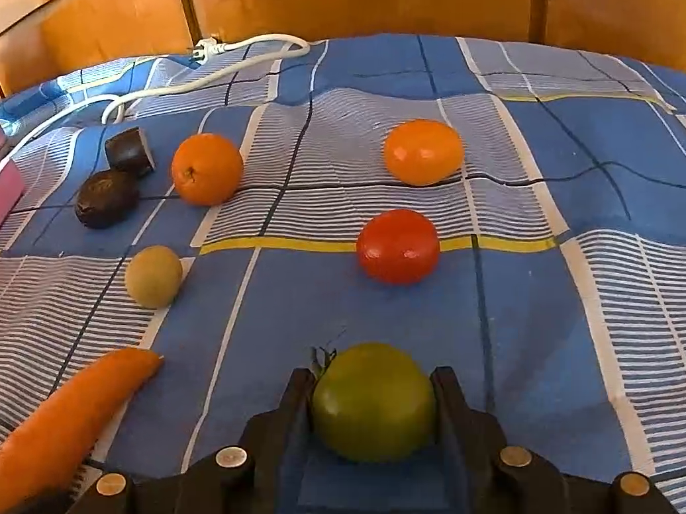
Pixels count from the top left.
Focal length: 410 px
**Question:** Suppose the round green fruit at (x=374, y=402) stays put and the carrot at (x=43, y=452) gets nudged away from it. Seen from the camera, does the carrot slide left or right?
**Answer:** left

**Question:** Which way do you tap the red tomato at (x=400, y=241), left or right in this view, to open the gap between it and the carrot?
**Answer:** right

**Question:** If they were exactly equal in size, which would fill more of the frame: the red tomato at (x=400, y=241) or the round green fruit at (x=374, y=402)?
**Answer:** the round green fruit

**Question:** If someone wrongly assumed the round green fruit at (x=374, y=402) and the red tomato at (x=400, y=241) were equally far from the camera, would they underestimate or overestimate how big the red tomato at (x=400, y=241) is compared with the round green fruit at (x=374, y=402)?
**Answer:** underestimate

